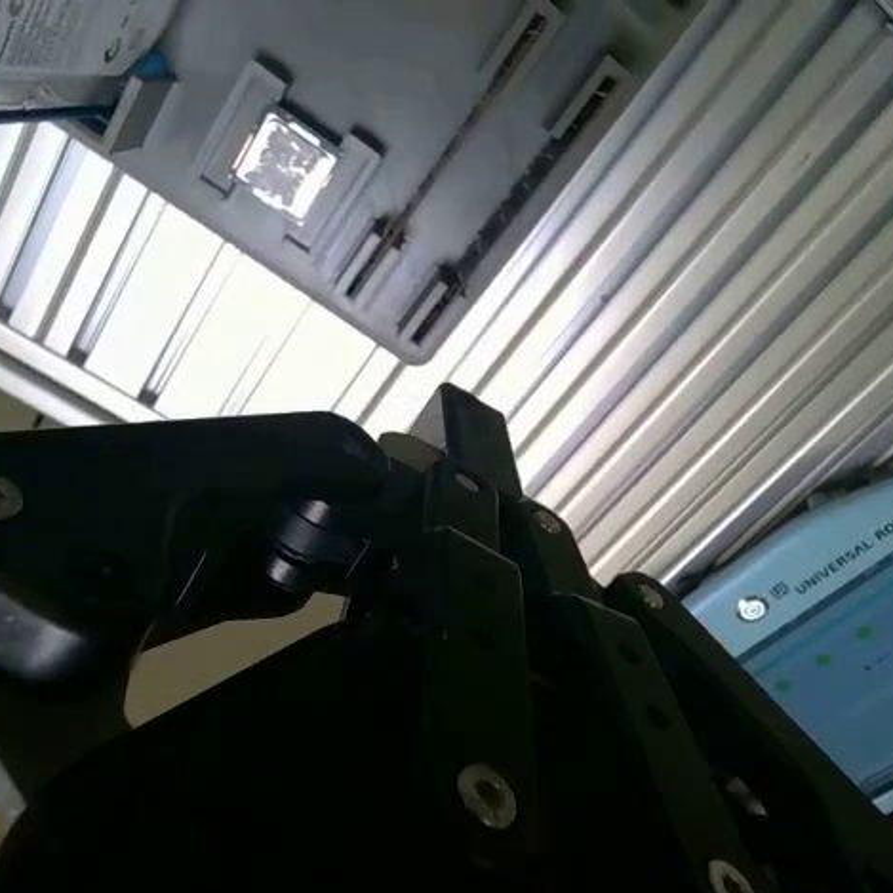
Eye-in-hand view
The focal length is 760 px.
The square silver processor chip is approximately 1.4 inches in width.
